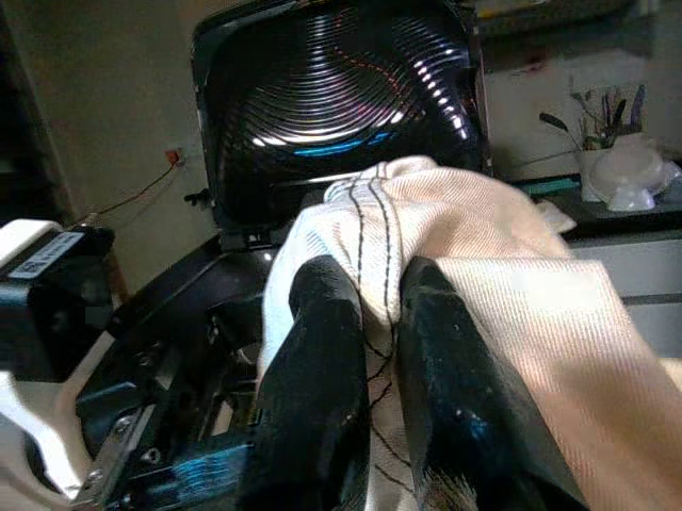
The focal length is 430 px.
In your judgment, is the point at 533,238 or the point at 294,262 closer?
the point at 294,262

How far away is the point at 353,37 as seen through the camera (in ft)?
1.98

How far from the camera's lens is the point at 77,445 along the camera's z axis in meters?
0.14

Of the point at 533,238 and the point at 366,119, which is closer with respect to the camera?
the point at 533,238

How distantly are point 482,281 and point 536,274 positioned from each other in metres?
0.01

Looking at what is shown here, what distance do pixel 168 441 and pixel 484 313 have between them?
0.11 meters

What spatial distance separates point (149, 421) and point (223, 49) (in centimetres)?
62.7

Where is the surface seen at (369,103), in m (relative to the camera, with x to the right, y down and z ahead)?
(0.041, -0.213, 0.624)

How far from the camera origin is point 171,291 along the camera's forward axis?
24.36 inches

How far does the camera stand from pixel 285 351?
0.07 m

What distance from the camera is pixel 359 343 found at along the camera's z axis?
0.07 meters

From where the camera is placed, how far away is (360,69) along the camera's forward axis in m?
0.61

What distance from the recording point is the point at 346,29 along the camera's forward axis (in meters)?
0.60

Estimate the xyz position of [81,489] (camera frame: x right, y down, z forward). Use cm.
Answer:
(-8.0, 7.4, 13.2)

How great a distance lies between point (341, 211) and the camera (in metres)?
0.10

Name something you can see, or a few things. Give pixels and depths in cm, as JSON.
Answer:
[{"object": "lid", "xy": [341, 96], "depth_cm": 62.8}]

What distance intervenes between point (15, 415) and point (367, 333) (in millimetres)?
120
